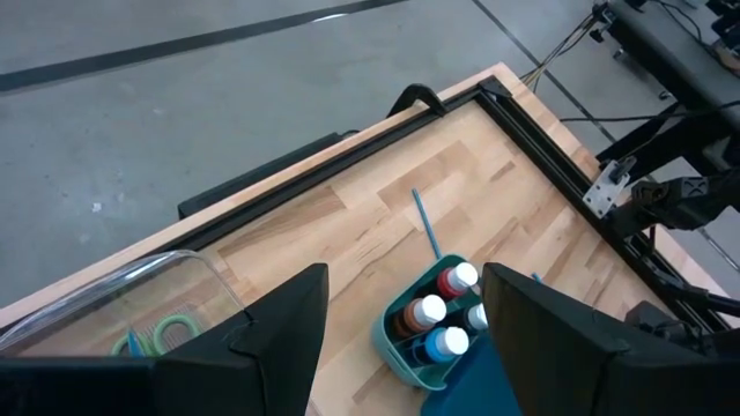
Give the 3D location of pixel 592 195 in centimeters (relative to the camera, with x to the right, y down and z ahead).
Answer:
(42.1, -3.0, 71.3)

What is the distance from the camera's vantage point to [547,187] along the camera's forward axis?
706 mm

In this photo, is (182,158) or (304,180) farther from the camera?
(182,158)

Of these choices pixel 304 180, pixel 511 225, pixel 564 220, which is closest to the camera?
pixel 304 180

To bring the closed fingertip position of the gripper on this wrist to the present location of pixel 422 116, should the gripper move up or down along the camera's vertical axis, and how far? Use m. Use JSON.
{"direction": "up", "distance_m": 0.183}

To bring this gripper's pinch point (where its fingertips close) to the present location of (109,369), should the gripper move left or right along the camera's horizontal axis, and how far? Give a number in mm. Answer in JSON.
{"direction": "left", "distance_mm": 35}

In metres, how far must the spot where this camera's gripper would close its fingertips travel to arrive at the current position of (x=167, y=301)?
0.36

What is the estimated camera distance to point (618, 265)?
68.1 centimetres

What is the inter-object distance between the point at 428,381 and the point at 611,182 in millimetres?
609

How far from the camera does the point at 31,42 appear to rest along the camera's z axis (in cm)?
137.1

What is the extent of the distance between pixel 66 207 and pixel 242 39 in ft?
3.46

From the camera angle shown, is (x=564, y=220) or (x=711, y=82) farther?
(x=711, y=82)

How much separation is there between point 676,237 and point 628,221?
2.17 meters

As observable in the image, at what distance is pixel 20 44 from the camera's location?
1.35m

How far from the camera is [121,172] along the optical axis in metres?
1.27

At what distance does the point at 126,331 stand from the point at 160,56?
155.9 cm

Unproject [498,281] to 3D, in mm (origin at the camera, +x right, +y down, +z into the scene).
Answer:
(32, 18, 94)

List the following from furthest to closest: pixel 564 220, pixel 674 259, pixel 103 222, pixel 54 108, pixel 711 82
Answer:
1. pixel 54 108
2. pixel 103 222
3. pixel 711 82
4. pixel 674 259
5. pixel 564 220

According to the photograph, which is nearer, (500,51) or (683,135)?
(683,135)

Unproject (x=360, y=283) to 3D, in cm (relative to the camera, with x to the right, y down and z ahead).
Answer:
(-1.6, 9.1, 47.2)

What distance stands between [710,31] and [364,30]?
1.58m

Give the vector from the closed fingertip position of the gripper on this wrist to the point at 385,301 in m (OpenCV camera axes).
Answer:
(0.006, 0.094, 0.364)

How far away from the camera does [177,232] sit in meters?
0.41

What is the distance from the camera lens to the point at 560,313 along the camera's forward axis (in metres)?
0.07

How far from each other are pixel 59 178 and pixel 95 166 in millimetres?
103

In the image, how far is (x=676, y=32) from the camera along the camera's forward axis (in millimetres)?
980

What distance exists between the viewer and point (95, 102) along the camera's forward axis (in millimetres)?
1353
